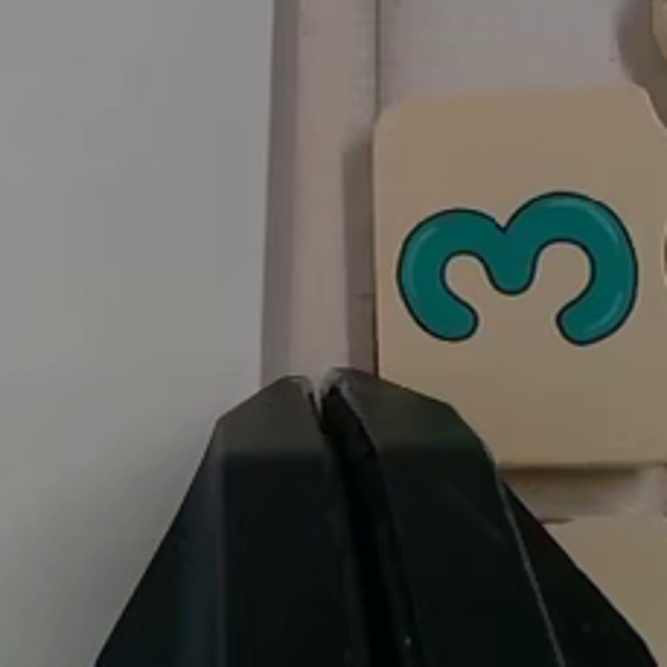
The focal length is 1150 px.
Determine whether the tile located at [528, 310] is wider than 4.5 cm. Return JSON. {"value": false}
